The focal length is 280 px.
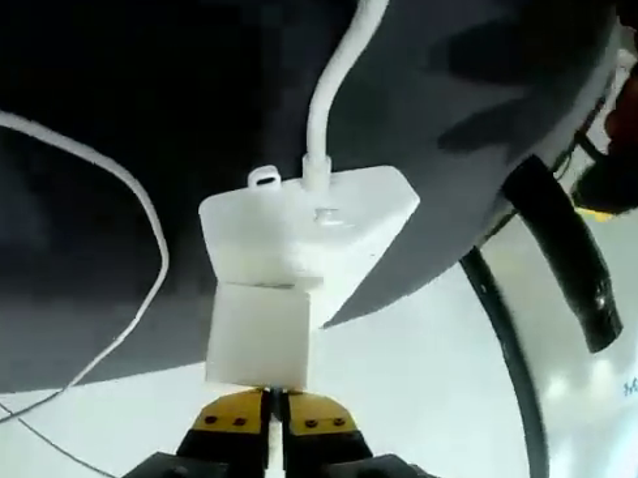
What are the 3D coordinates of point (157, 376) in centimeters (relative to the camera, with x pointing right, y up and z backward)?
(-27.8, -24.2, -37.7)

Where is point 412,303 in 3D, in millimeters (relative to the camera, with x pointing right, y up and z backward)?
(221, -145, -601)

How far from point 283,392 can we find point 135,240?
9.6cm

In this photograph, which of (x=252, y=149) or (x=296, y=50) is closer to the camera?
(x=296, y=50)

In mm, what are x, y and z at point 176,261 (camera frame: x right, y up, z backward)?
(-79, -12, -139)

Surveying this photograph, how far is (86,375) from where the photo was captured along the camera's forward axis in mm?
267

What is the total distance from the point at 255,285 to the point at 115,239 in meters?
0.070

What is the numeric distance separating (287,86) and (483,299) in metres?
0.761

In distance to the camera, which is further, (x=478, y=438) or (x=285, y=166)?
(x=478, y=438)

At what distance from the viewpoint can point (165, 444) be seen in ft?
1.029

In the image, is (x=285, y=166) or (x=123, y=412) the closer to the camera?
(x=285, y=166)

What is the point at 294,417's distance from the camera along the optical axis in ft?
0.265

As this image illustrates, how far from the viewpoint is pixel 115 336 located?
18.7 cm

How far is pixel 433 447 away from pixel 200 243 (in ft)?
1.995

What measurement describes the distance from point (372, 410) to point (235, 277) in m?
0.476

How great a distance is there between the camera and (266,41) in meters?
0.065

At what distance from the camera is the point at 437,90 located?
0.351ft

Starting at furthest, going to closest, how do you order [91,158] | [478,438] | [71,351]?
[478,438] > [71,351] > [91,158]

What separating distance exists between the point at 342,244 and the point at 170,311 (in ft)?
0.515

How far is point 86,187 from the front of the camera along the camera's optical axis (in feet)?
0.235

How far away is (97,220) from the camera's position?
86 millimetres

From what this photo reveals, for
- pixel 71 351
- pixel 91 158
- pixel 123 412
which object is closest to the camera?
pixel 91 158

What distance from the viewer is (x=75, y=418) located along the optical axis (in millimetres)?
267
